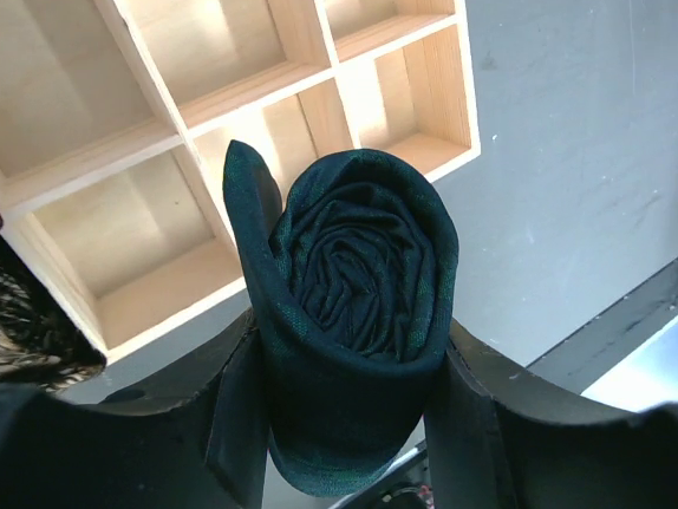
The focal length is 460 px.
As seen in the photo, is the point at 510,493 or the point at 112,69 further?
the point at 112,69

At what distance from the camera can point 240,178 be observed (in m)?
0.111

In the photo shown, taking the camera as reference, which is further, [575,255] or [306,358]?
[575,255]

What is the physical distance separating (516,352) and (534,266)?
10.7 centimetres

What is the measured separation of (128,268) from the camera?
0.832 feet

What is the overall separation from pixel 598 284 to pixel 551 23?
314 millimetres

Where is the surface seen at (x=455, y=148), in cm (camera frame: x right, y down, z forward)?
(7.1, -6.5, 28.0)

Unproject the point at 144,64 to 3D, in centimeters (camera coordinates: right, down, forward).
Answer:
(-7.4, -7.2, 17.5)

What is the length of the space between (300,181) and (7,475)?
0.297 ft

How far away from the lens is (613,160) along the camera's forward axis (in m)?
0.441

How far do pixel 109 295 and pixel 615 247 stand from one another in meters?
0.509

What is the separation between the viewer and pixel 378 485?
46.0 cm

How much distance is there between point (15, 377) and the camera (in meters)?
0.175

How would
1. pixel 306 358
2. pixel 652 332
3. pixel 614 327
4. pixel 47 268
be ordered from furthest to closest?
pixel 652 332 → pixel 614 327 → pixel 47 268 → pixel 306 358

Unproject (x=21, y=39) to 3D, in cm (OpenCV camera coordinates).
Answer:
(-13.4, -9.1, 19.3)

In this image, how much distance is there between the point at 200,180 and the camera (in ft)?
0.707

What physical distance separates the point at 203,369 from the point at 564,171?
406 millimetres

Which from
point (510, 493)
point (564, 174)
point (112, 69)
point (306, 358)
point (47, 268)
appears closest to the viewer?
point (510, 493)

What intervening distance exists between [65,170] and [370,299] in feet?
0.502

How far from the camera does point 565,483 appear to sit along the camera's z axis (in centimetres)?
5.2

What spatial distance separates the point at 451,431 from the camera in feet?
0.315

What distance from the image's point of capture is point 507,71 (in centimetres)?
33.1

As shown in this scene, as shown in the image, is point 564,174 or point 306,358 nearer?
point 306,358
